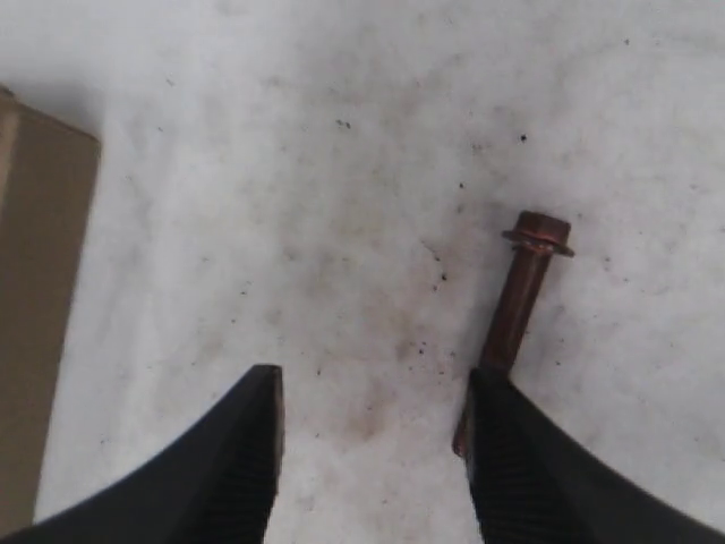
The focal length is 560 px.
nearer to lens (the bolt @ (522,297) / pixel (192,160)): The bolt @ (522,297)
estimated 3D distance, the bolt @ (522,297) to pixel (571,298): 2 cm
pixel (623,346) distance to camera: 16 cm
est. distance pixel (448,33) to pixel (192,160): 10 cm
